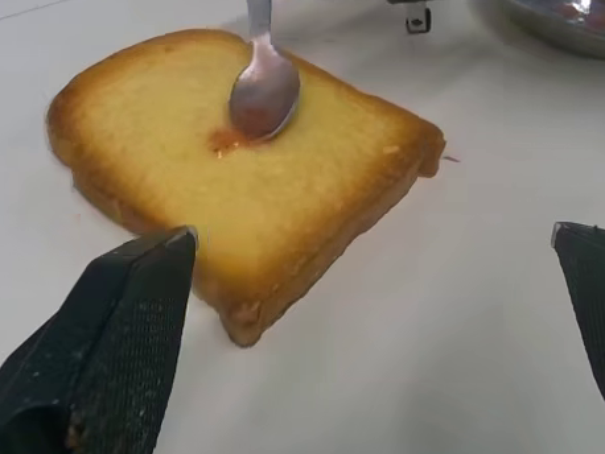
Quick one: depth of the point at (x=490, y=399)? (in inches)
5.8 inches.
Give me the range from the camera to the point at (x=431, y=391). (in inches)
Somewhere near 5.9 inches.
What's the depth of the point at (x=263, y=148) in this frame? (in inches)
Somewhere near 7.4 inches.
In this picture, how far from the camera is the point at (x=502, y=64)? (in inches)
The depth is 10.4 inches.
